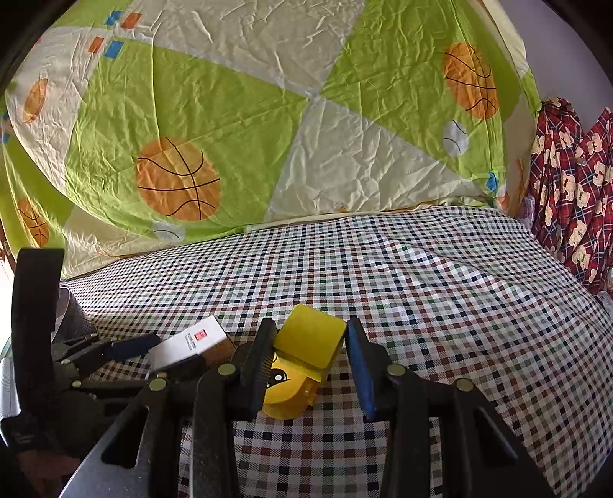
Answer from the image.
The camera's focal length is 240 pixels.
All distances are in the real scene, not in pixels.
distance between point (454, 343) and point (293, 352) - 14.4 cm
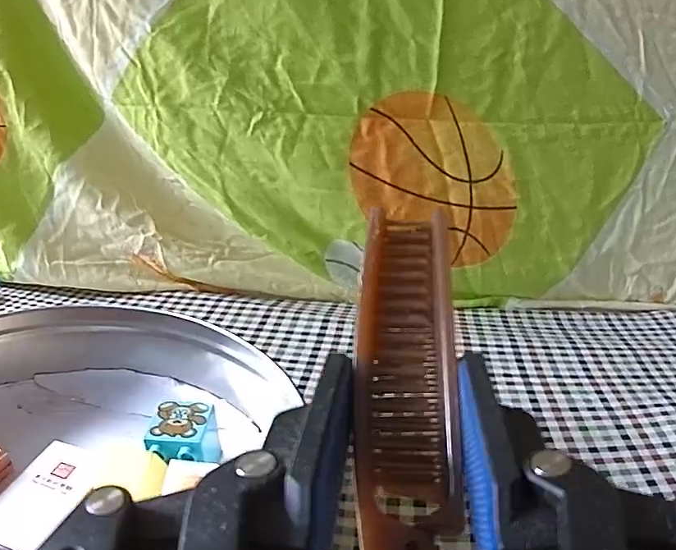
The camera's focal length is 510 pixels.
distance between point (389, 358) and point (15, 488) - 19.2 cm
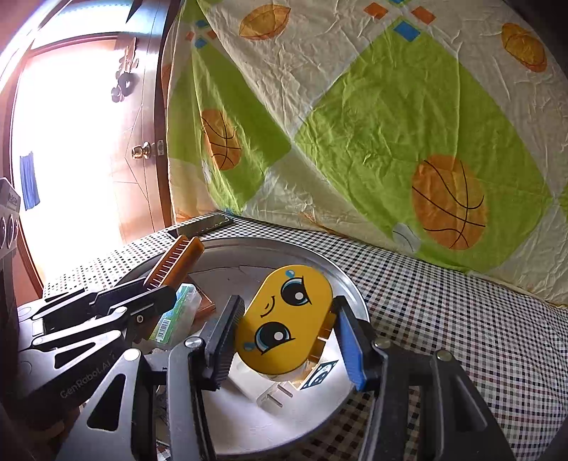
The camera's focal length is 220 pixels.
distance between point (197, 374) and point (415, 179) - 37.2 cm
